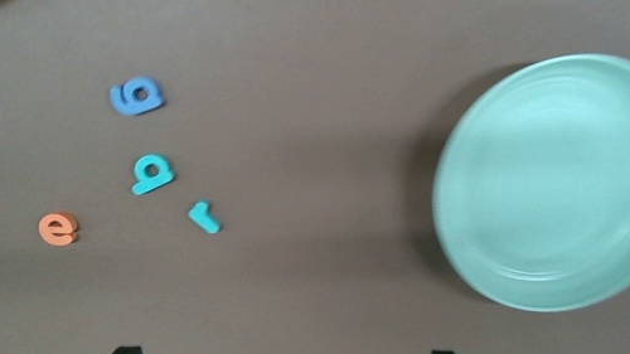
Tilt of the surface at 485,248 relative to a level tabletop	13 degrees
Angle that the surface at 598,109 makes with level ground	10 degrees
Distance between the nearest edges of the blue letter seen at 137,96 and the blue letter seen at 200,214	7.5 centimetres
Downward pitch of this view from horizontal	76 degrees
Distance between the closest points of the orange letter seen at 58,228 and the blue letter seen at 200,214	8.7 centimetres
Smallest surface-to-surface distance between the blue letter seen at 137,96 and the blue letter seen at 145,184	3.0 centimetres
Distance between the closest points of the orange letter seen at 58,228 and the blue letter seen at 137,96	8.9 centimetres
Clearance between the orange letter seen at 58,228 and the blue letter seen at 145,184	5.3 centimetres
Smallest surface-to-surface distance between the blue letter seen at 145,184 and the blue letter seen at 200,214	2.5 centimetres
